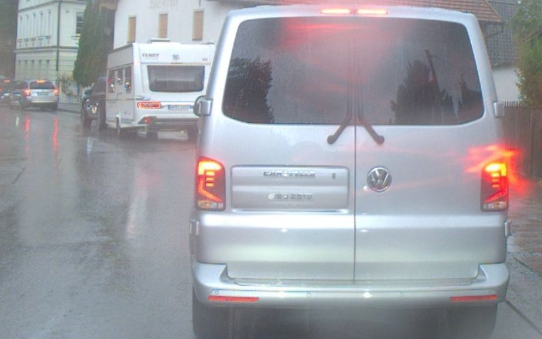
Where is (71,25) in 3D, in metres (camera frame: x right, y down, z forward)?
(-12.76, -8.76, 70.31)

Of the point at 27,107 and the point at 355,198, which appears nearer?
the point at 355,198

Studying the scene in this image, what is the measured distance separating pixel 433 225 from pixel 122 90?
84.3 feet

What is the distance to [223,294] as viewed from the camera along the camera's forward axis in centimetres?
595

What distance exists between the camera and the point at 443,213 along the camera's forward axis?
5.98 m

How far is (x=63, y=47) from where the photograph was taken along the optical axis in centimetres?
7020

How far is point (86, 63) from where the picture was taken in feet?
204

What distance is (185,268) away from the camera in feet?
19.5

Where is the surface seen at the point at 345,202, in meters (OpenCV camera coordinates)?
(0.41, 0.17, 5.95)

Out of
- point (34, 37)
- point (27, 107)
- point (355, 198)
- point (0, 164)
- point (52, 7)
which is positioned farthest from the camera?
point (34, 37)

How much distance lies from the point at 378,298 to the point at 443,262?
42 cm

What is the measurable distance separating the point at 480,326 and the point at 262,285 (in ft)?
3.93

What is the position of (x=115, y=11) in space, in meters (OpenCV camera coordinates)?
(-8.03, -7.81, 56.64)

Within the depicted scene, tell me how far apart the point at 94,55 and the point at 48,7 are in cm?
1258

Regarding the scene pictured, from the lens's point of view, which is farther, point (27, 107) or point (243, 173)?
point (27, 107)

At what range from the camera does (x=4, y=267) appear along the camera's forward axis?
9.59m

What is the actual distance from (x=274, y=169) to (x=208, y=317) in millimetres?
823

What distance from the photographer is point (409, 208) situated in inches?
234

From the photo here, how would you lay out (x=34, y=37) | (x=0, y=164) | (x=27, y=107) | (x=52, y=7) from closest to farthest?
1. (x=0, y=164)
2. (x=27, y=107)
3. (x=52, y=7)
4. (x=34, y=37)

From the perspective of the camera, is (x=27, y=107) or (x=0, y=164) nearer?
(x=0, y=164)

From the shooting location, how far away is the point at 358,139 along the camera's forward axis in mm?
5947

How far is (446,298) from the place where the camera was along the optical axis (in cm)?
586

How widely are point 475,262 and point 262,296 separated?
3.84 feet
